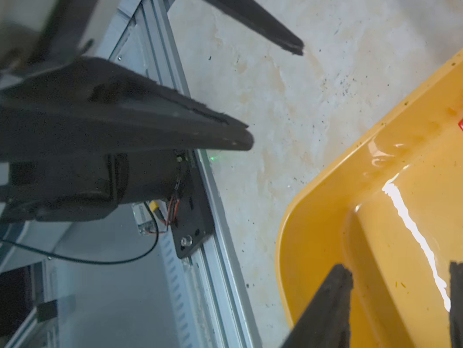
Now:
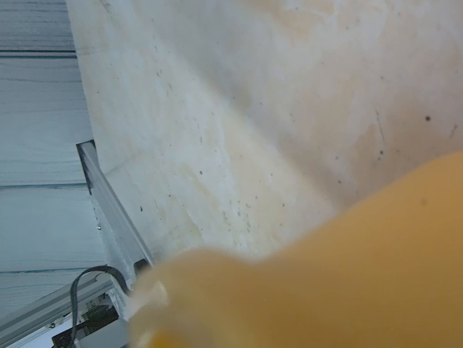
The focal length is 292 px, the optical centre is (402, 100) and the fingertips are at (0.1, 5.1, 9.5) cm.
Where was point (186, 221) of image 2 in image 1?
[272, 78]
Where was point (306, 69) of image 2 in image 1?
[450, 25]
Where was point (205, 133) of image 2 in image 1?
[344, 29]
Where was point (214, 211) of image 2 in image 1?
[315, 77]
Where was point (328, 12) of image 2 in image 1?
out of view
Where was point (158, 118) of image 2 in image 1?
[296, 6]
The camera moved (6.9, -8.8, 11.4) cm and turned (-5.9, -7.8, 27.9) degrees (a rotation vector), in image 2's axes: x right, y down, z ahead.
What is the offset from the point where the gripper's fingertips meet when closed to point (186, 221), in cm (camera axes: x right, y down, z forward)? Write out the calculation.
In image 1: (272, 78)
Lens distortion: small
With the camera's turn undone = (272, 78) rotated by (5.9, 7.8, -27.9) degrees = (313, 102)
Parallax in x = 313 - 186 = 127 px
Pixels from centre = 313 - 402 = -89 px
Depth = (focal length * move right - pixels from centre * move ahead) / parallax = (292 * 6.9 - (-89) * 11.4) / 127 = (2014.8 - (-1014.6)) / 127 = 3029.4 / 127 = 23.9 cm
Right of the camera: about -17.7 cm
Down from the camera: about 9.1 cm
From the fingertips = (right, down, depth) - fingertips = (-17.7, 9.1, 23.9) - (0.1, 5.1, 9.5) = (-17.8, 4.0, 14.4) cm
Between the fingers? no
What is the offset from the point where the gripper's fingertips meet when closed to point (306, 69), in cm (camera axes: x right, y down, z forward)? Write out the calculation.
In image 1: (450, 25)
Lens distortion: small
With the camera's turn undone = (450, 25) rotated by (5.9, 7.8, -27.9) degrees = (442, -34)
Parallax in x = 442 - 306 = 136 px
Pixels from centre = 442 - 402 = 40 px
Depth = (focal length * move right - pixels from centre * move ahead) / parallax = (292 * 6.9 - 40 * 11.4) / 136 = (2014.8 - 456) / 136 = 1558.8 / 136 = 11.5 cm
Right of the camera = (x - centre x) * depth / focal length = (306 - 402) * 11.5 / 292 = -3.8 cm
Down from the camera = (y - centre y) * depth / focal length = (69 - 100) * 11.5 / 292 = -1.2 cm
From the fingertips = (right, down, depth) - fingertips = (-3.8, -1.2, 11.5) - (0.1, 5.1, 9.5) = (-3.9, -6.3, 2.0) cm
Between the fingers? no
